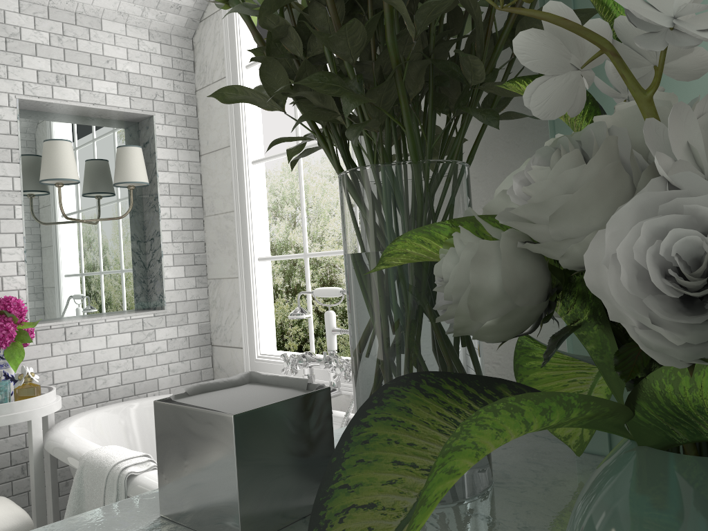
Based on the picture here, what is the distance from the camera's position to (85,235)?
3301 millimetres

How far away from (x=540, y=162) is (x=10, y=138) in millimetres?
3114

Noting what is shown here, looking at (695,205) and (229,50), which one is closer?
(695,205)

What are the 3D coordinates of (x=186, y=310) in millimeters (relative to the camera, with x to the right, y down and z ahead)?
(-952, 403, 3477)

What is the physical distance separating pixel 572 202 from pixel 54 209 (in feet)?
11.0

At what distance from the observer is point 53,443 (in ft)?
7.70

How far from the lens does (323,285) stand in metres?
10.5

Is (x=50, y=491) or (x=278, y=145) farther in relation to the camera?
(x=278, y=145)

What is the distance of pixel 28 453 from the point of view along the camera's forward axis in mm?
2859

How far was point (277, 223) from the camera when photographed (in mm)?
11424

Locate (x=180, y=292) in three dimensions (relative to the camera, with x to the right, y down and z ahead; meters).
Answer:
(-0.98, 0.30, 3.46)

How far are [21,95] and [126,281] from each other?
1.10 metres

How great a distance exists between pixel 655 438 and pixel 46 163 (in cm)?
311

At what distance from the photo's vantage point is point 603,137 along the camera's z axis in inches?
13.7

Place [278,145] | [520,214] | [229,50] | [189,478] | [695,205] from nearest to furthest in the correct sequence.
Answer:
[695,205] < [520,214] < [189,478] < [229,50] < [278,145]

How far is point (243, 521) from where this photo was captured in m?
0.49

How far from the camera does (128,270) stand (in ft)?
11.3

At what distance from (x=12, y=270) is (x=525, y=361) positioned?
9.52 feet

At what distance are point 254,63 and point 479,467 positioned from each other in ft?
9.83

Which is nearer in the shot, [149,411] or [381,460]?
[381,460]

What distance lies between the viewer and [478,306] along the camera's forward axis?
0.36 meters

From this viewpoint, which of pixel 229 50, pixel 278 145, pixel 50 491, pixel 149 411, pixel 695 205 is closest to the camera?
pixel 695 205

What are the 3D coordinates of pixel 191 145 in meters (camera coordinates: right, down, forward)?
(-0.95, -0.55, 3.58)
